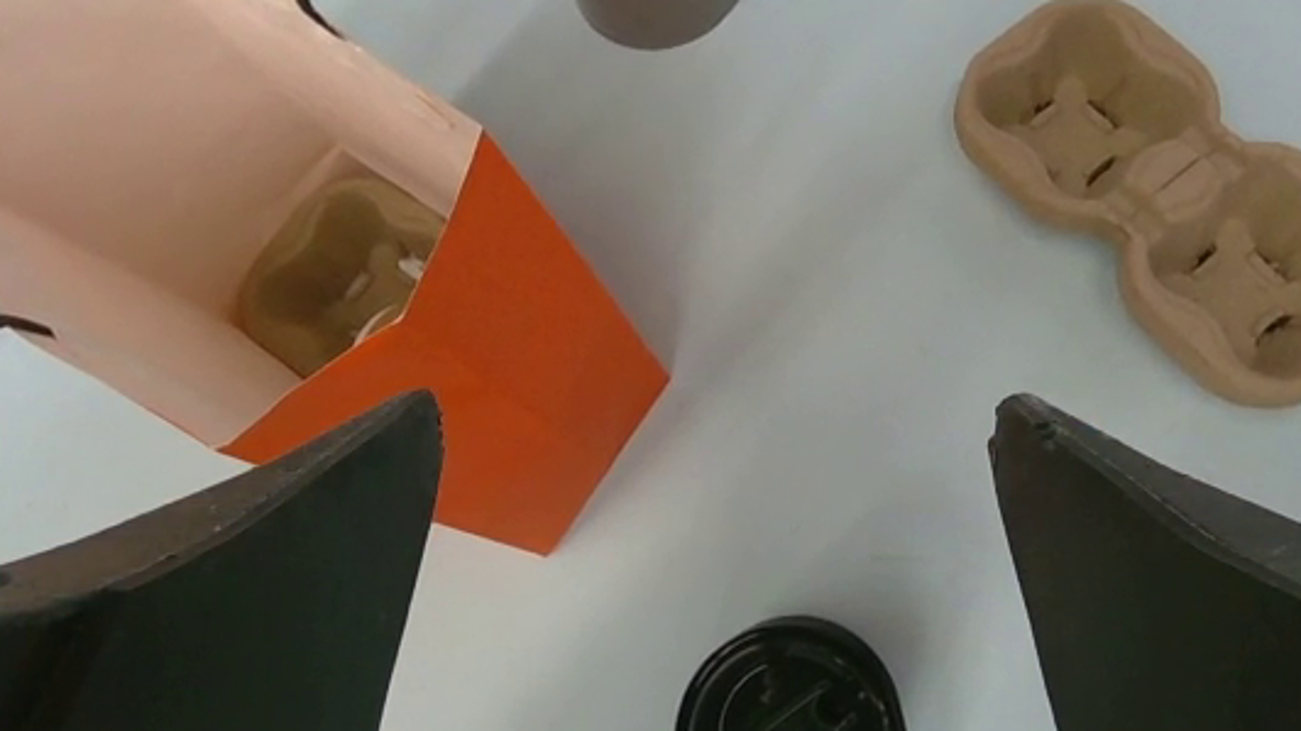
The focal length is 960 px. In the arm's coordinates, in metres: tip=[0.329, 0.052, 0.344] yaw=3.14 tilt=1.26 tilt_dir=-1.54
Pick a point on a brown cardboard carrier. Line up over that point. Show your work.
Brown cardboard carrier: pixel (1263, 272)
Going straight down, the gripper lands at: (803, 590)
Offset right in the image ≈ 0.223 m
Offset up in the image ≈ 0.136 m
Image right, in the arm's axes = (cos(yaw), sin(yaw)) = (cos(3.14), sin(3.14)) = (-1.000, 0.002)
Image up, in the arm's axes = (-sin(yaw), cos(yaw)) = (-0.002, -1.000)
Move = offset right × image right + offset up × image up = 0.223 × (-1.000, 0.002) + 0.136 × (-0.002, -1.000) = (-0.223, -0.136) m
Target = tip + move = (0.329, 0.052) + (-0.223, -0.136) = (0.106, -0.084) m
Length of the move = √((-0.223)² + (-0.136)²) = 0.261 m
Lined up to begin with (within 0.02 m)? 0.261 ≥ 0.02, so no
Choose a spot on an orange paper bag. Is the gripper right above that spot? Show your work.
Orange paper bag: pixel (143, 103)
Going straight down, the gripper lands at: (803, 590)
Offset right in the image ≈ -0.266 m
Offset up in the image ≈ 0.190 m
Image right, in the arm's axes = (cos(yaw), sin(yaw)) = (cos(3.14), sin(3.14)) = (-1.000, 0.002)
Image up, in the arm's axes = (-sin(yaw), cos(yaw)) = (-0.002, -1.000)
Move = offset right × image right + offset up × image up = -0.266 × (-1.000, 0.002) + 0.190 × (-0.002, -1.000) = (0.266, -0.191) m
Target = tip + move = (0.329, 0.052) + (0.266, -0.191) = (0.595, -0.139) m
Length of the move = √(0.266² + (-0.191)²) = 0.327 m
Lined up (within 0.02 m)? 0.327 ≥ 0.02, so no
